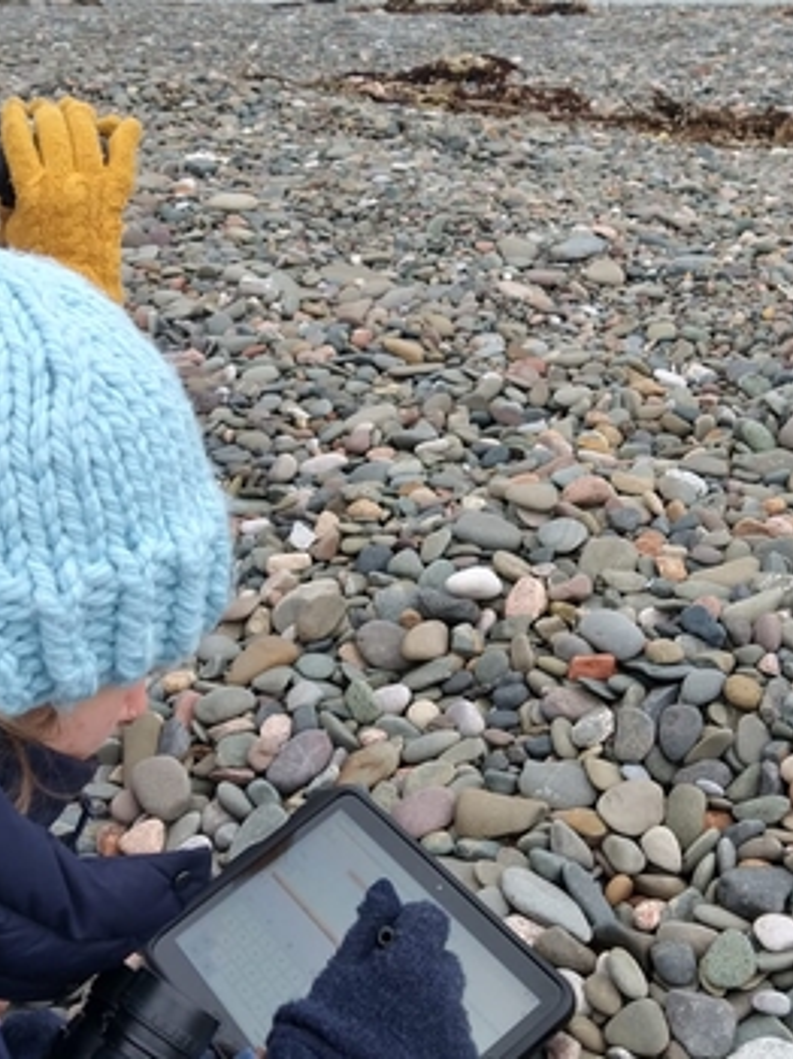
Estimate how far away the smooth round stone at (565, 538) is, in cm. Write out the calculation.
Endpoints: (535, 535), (588, 535)
Real size ≈ 11.4 cm
Size in the image = 588 - 535 = 53 px
Focal length ≈ 1380 px
Depth = focal length · real size / size in the image = 1380 · 11.4 / 53 = 296.8 cm
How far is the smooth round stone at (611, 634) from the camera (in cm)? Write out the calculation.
Endpoints: (578, 616), (644, 646)
Real size ≈ 13.5 cm
Size in the image = √((644 - 578)² + (646 - 616)²) = 72 px
Depth = focal length · real size / size in the image = 1380 · 13.5 / 72 = 258.8 cm
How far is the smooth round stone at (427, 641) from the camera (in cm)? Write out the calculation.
Endpoints: (401, 641), (448, 641)
Real size ≈ 9.0 cm
Size in the image = 448 - 401 = 47 px
Depth = focal length · real size / size in the image = 1380 · 9.0 / 47 = 264.3 cm
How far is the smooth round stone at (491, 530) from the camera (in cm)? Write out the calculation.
Endpoints: (455, 520), (522, 542)
Real size ≈ 15.1 cm
Size in the image = √((522 - 455)² + (542 - 520)²) = 71 px
Depth = focal length · real size / size in the image = 1380 · 15.1 / 71 = 293.5 cm
